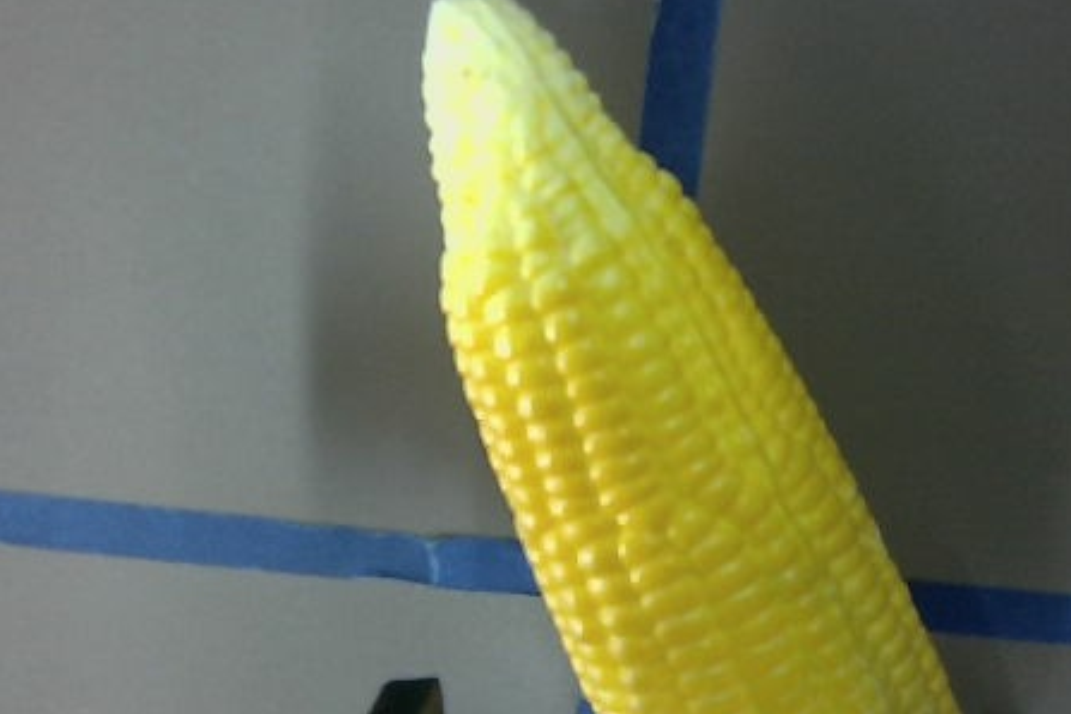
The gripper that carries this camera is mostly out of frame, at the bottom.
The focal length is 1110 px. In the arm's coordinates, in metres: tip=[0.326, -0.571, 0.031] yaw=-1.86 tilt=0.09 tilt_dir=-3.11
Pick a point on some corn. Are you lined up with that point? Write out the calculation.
Corn: at (686, 485)
Spot straight below the gripper: (775, 697)
Gap right in the image ≈ -0.012 m
Gap up in the image ≈ 0.035 m
Image right, in the arm's axes = (cos(yaw), sin(yaw)) = (cos(-1.86), sin(-1.86)) = (-0.285, -0.958)
Image up, in the arm's axes = (-sin(yaw), cos(yaw)) = (0.958, -0.285)
Move = gap right × image right + gap up × image up = -0.012 × (-0.285, -0.958) + 0.035 × (0.958, -0.285) = (0.037, 0.002) m
Goal = tip + move = (0.326, -0.571) + (0.037, 0.002) = (0.363, -0.569) m
Distance to move = √(0.037² + 0.002²) = 0.037 m
Lined up (within 0.02 m)? 0.037 ≥ 0.02, so no
